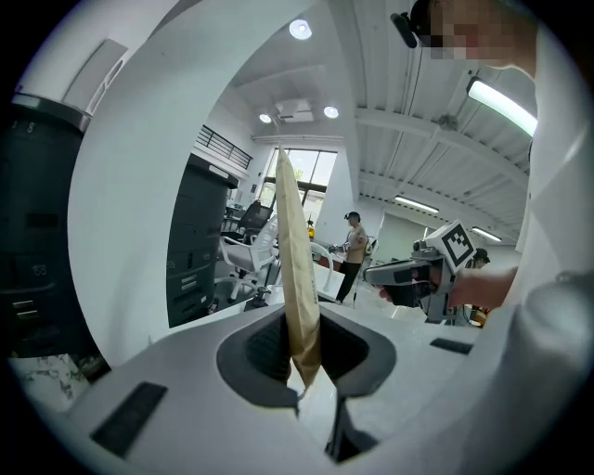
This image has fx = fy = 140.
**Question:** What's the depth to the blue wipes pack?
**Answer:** not found

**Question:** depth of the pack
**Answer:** 0.3 ft

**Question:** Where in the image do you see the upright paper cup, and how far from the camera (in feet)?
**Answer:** not in view

